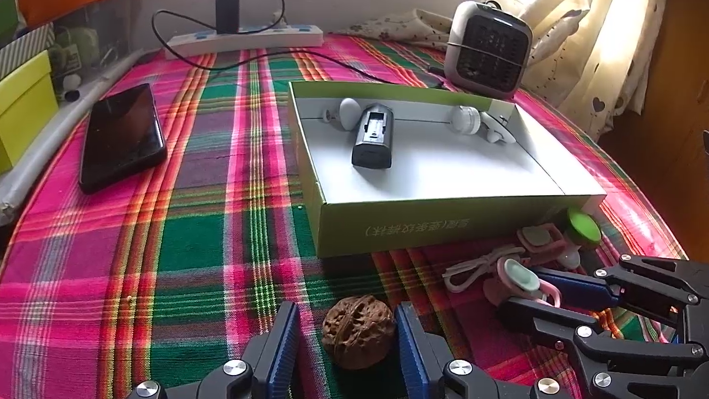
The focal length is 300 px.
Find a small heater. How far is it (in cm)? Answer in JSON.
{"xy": [487, 47], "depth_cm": 31.3}
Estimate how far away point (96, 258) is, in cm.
12.6
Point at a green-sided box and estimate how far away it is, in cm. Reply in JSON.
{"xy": [449, 223], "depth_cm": 14.7}
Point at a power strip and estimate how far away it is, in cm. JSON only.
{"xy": [248, 37], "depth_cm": 36.9}
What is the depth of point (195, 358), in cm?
10.7
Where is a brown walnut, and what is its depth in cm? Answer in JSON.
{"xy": [358, 331], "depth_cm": 10.8}
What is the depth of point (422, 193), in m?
0.190
